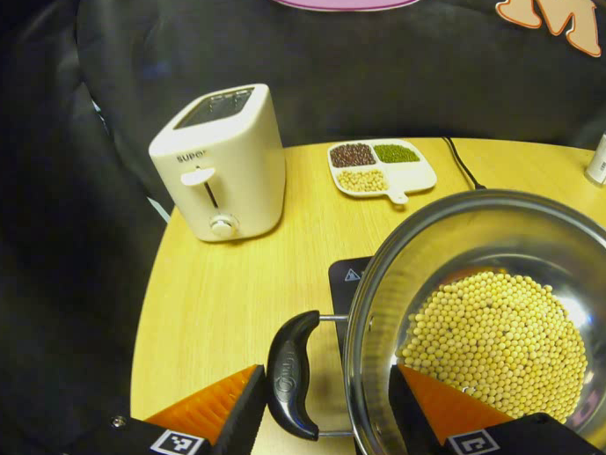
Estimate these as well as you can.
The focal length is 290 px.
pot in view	1
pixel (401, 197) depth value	35.6cm
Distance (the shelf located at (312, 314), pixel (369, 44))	no shelf in this image
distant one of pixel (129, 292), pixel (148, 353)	pixel (129, 292)
